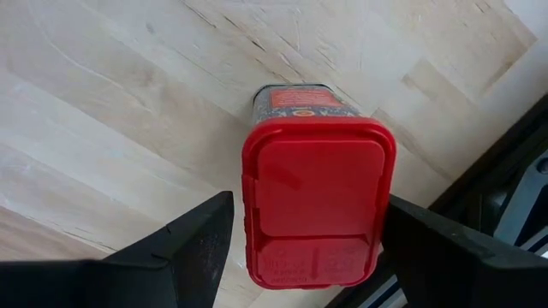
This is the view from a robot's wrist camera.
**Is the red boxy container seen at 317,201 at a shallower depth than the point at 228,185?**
yep

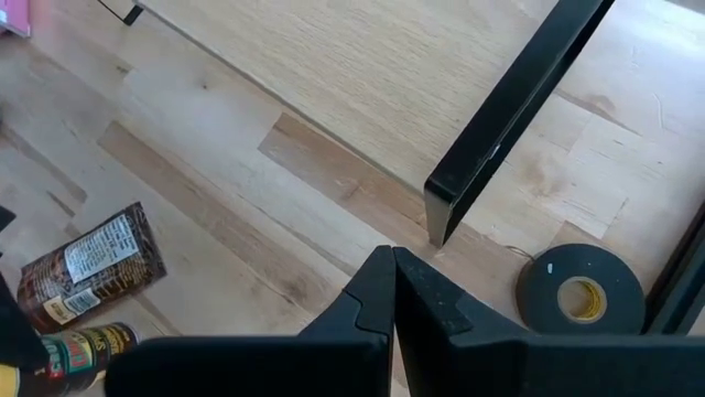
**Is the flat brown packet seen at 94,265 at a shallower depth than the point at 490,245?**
nope

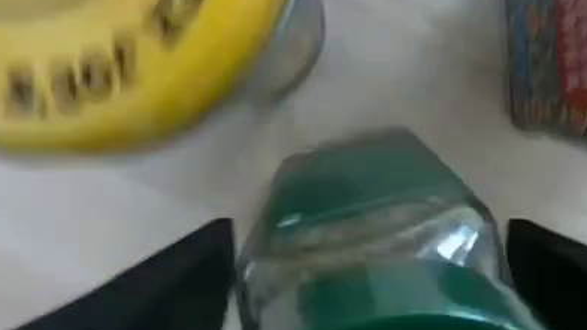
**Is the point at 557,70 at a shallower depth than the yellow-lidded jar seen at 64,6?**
nope

